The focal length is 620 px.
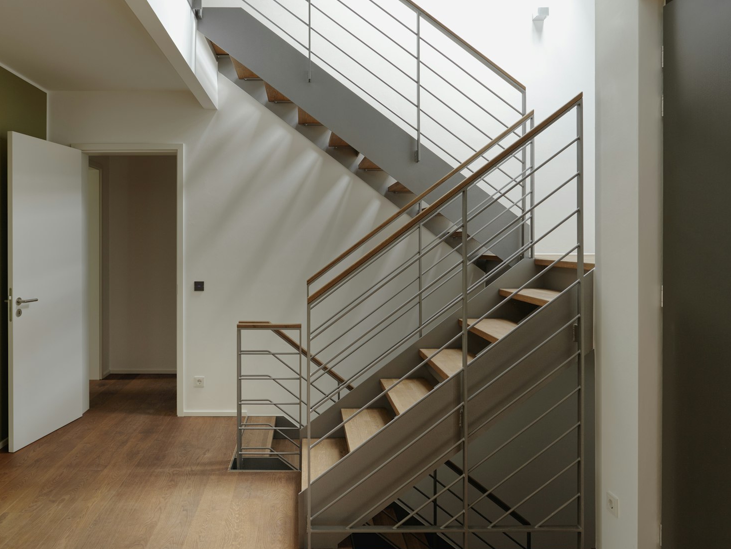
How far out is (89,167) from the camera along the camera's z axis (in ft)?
19.5

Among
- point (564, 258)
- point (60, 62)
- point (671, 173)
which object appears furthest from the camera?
point (60, 62)

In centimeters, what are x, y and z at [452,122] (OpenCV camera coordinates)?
(69, -123, 506)

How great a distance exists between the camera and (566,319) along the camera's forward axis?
109 inches

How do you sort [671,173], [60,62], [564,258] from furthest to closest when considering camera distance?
[60,62], [564,258], [671,173]

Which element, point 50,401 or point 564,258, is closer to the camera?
point 564,258

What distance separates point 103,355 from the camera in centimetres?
636

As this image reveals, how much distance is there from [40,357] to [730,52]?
13.9 feet

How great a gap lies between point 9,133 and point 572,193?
164 inches

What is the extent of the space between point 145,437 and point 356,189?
7.90 ft

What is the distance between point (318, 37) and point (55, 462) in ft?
12.1

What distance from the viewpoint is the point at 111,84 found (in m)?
4.53

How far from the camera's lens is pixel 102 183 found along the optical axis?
6285 millimetres

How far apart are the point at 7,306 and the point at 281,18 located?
3051 millimetres

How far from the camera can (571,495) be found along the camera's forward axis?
383 centimetres

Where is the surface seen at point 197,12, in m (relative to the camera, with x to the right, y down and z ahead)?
(-1.06, -1.67, 3.82)

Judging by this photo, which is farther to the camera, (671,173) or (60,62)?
(60,62)

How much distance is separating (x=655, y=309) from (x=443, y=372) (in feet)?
3.08

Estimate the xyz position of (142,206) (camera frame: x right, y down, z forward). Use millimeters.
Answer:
(-2386, -731, 6481)

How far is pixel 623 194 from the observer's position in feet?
8.20

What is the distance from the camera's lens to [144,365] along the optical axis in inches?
258

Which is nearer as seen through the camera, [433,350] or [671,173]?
[671,173]

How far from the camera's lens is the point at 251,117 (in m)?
4.80
